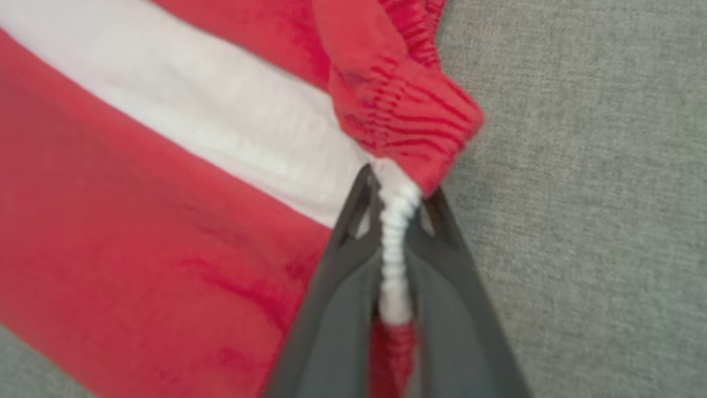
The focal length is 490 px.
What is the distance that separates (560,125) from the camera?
4.69 inches

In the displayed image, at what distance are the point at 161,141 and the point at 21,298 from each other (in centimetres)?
5.8

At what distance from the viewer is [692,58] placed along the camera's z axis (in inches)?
4.59

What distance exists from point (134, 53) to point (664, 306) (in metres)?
0.158

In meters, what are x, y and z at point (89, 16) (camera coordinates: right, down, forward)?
(-0.088, -0.060, 0.158)

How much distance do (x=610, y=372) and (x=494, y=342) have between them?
5.4cm

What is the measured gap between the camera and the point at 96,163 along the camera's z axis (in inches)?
5.76

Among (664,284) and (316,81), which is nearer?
(664,284)

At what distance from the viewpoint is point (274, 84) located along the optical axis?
137mm

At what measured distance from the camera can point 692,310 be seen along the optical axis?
102 mm

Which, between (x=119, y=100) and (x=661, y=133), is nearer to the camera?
(x=661, y=133)

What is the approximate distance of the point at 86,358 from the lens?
0.132 meters

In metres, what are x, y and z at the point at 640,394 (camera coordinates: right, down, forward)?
(0.058, 0.040, 0.101)

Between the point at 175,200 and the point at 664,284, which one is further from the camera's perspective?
the point at 175,200

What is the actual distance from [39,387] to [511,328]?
0.123m

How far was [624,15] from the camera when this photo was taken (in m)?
0.124

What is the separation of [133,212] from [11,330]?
4.8cm

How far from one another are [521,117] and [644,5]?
49 millimetres

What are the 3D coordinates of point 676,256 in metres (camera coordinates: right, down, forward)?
(0.071, 0.013, 0.105)

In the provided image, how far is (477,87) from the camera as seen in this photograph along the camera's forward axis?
0.417ft

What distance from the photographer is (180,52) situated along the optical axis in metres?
0.146
